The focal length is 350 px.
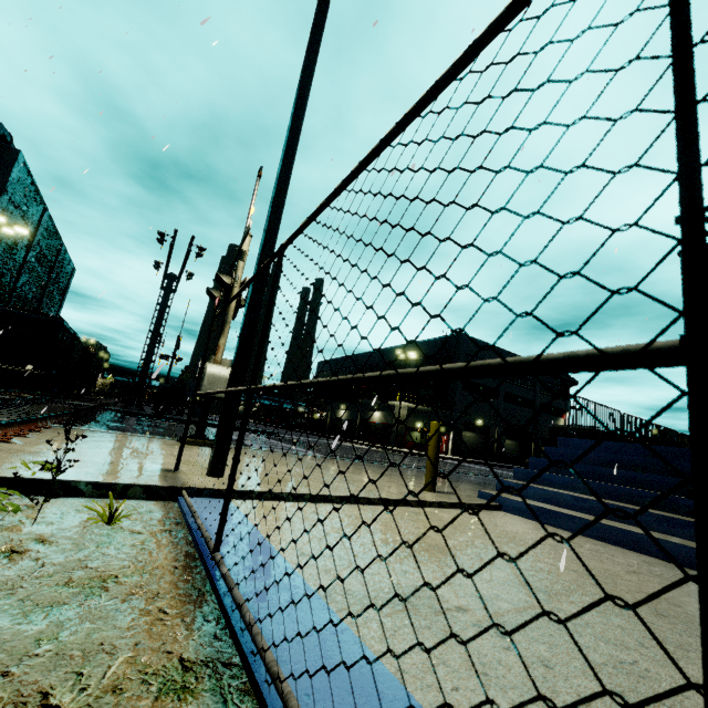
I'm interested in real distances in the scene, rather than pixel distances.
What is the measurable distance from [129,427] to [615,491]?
14209 mm

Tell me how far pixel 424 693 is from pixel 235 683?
68cm

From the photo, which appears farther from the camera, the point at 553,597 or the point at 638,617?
the point at 553,597

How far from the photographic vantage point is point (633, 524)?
189 inches

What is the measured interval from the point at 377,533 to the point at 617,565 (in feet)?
8.11

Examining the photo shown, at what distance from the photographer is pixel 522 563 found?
3.10 metres

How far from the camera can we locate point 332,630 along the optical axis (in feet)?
5.24

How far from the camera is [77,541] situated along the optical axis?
221 cm

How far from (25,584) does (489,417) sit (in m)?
48.1

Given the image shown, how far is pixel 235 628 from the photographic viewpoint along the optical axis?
149 cm

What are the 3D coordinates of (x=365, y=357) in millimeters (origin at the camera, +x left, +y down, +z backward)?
(-2037, 679, -62094)

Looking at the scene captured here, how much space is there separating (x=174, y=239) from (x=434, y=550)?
1851cm

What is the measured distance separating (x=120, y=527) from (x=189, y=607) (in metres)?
1.28

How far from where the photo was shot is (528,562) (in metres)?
3.16

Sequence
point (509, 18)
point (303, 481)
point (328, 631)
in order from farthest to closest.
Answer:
point (303, 481), point (328, 631), point (509, 18)

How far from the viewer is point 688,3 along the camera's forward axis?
57 cm

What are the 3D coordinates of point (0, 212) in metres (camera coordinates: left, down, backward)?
(22.40, -8.94, -22.44)

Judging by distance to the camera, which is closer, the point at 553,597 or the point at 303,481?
the point at 553,597

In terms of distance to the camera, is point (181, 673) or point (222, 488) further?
point (222, 488)

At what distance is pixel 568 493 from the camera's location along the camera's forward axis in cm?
559

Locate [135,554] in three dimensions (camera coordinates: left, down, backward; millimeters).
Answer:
(1328, 1221, -2152)

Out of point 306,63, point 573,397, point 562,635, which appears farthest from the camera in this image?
point 306,63

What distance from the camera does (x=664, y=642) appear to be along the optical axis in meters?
2.01
